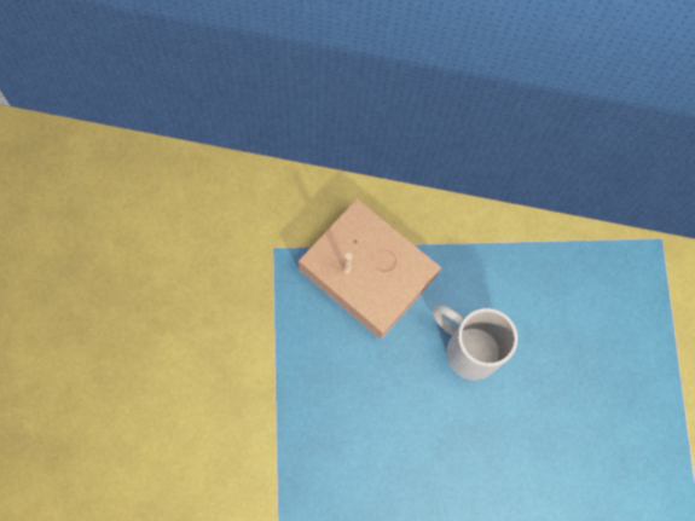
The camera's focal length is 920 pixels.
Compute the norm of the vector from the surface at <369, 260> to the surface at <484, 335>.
Approx. 17.0 centimetres
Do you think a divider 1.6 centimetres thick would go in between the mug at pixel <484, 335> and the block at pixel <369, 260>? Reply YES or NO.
YES
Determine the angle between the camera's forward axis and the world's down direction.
Approx. 17 degrees
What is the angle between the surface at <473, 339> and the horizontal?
Approx. 0 degrees
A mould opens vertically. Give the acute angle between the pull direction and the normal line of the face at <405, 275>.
Approx. 0 degrees
